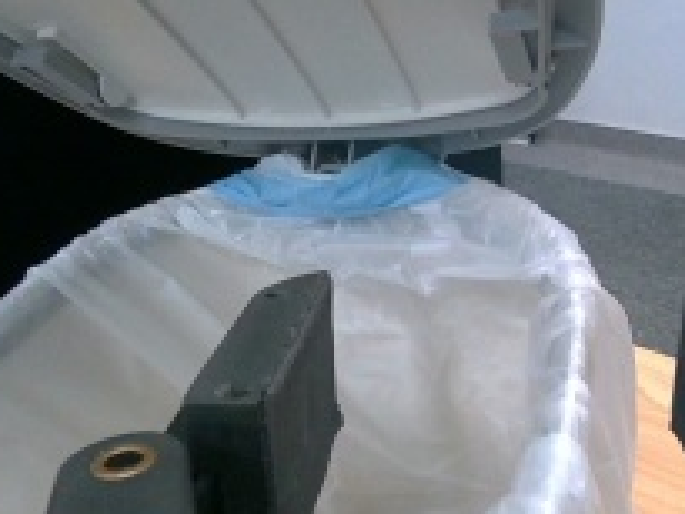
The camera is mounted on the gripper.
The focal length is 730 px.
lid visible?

Yes.

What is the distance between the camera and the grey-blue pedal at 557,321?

Not found.

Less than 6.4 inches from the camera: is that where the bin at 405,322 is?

No.

